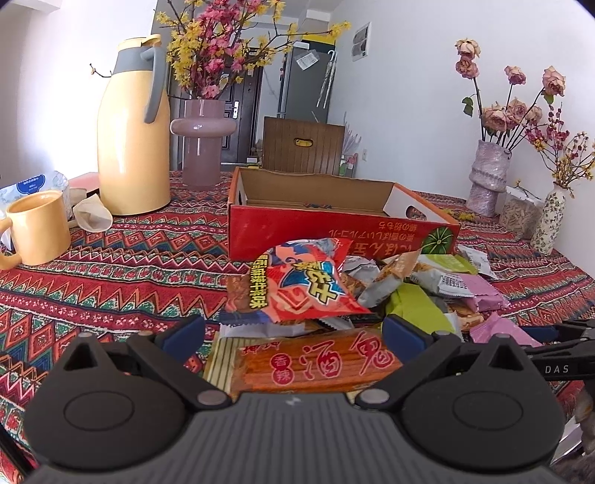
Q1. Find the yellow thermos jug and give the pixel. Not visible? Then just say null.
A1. (134, 137)

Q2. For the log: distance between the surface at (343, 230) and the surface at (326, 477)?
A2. around 30.3 centimeters

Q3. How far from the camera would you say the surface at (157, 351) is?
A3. around 7.8 centimeters

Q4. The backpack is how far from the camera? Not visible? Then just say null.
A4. null

